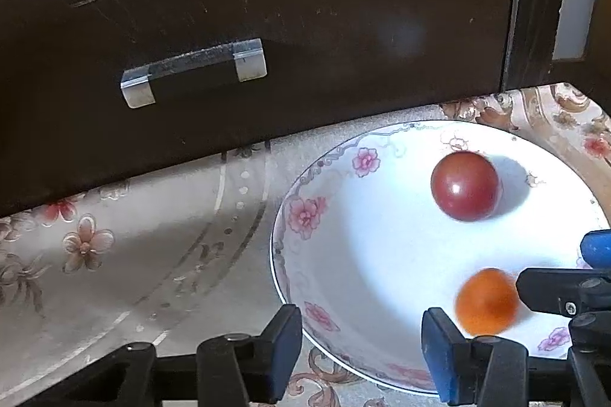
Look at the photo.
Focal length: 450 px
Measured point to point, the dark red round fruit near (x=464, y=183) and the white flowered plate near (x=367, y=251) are 2.7 in apart.
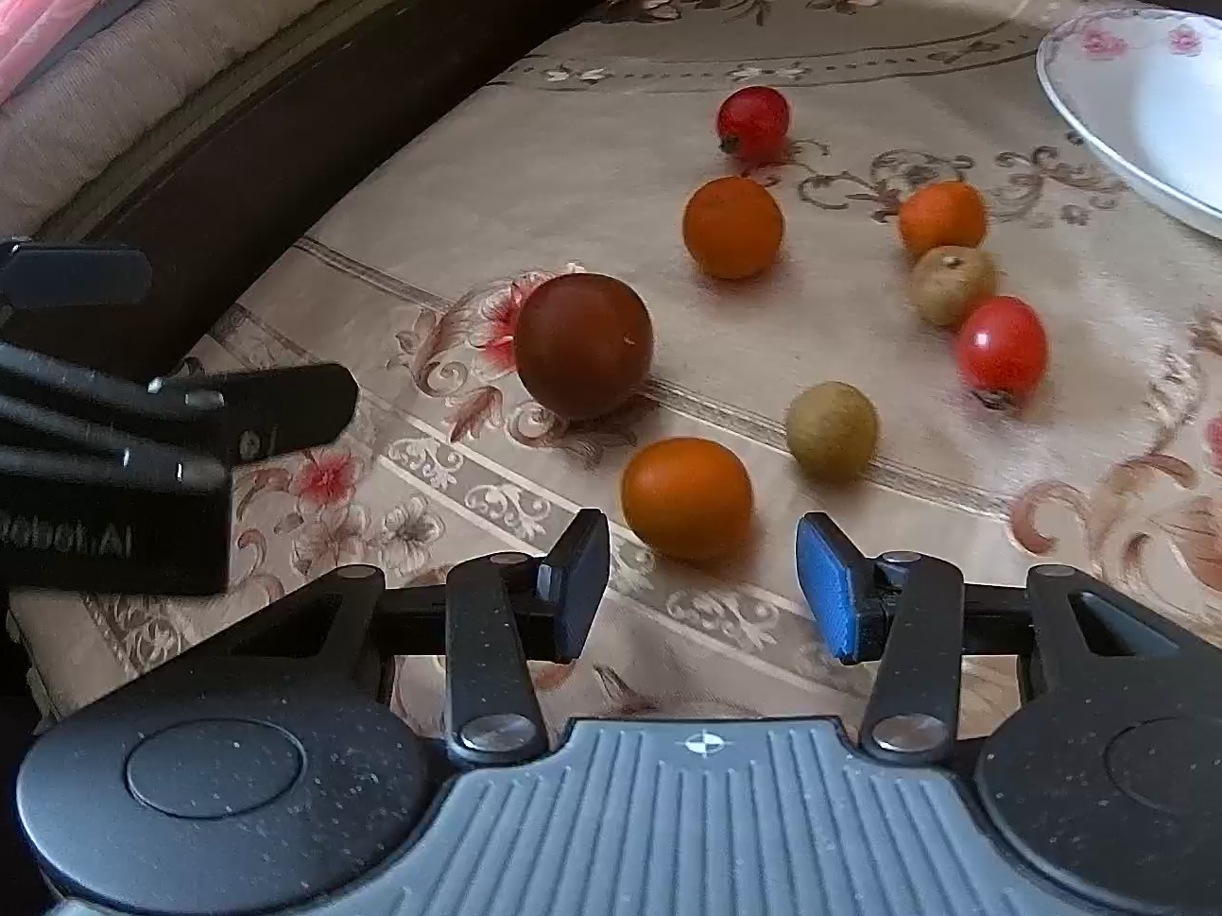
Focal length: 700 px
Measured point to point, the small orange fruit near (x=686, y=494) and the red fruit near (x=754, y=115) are 6.7 in apart.
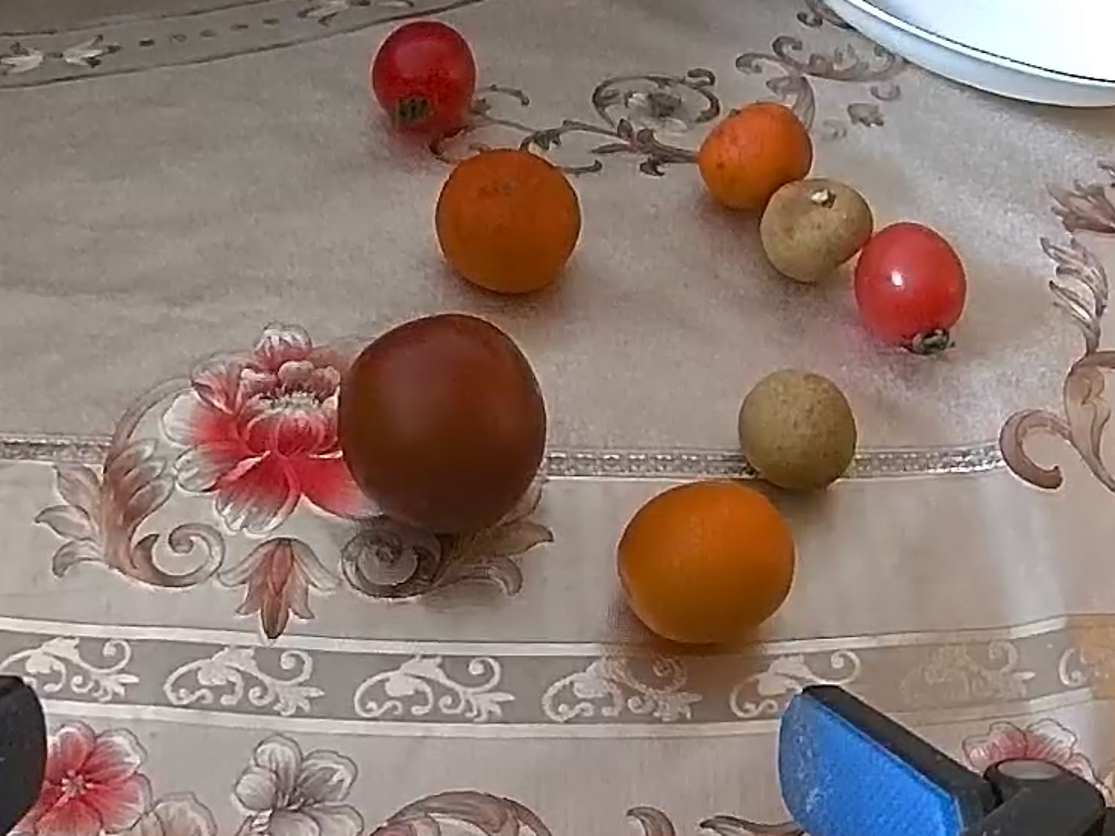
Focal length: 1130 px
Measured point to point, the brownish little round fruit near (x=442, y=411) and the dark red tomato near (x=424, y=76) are 5.2 in apart.
